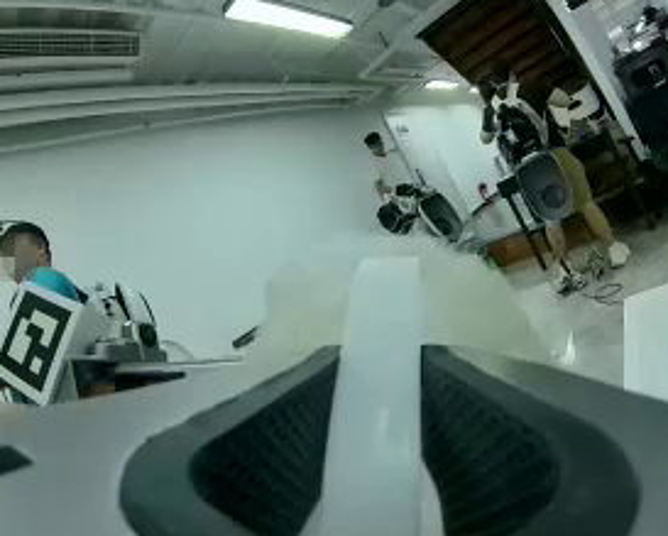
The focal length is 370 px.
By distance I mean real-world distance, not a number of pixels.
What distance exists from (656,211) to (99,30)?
410.5 cm

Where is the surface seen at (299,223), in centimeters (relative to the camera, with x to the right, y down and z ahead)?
(-31.8, -39.4, 341.9)

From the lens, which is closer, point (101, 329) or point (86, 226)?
point (101, 329)

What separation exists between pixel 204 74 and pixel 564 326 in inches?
130.52

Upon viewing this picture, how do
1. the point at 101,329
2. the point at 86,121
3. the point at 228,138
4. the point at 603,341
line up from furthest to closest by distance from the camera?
the point at 228,138 > the point at 86,121 > the point at 603,341 > the point at 101,329

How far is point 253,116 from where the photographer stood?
3.288m

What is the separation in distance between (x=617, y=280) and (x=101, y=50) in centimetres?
342.1

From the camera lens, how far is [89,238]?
89.48 inches

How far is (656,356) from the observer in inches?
25.40

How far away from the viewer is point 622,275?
1.961m

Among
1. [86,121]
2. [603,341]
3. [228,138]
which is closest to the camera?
[603,341]

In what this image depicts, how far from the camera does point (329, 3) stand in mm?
2527

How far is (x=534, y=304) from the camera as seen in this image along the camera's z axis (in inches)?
93.29

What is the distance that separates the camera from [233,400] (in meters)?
0.090

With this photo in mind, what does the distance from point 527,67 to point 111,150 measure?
4.517 meters

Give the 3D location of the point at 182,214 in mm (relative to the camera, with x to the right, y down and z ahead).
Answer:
(-1141, -363, 2721)

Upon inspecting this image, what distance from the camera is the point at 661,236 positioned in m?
1.978

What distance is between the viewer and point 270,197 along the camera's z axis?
326.6cm

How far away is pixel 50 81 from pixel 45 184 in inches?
26.96

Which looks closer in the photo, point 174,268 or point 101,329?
point 101,329

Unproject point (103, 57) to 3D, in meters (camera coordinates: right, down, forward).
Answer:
(-1.393, -1.121, 1.778)

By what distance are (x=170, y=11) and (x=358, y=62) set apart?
2.451 meters

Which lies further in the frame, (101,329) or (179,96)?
(179,96)
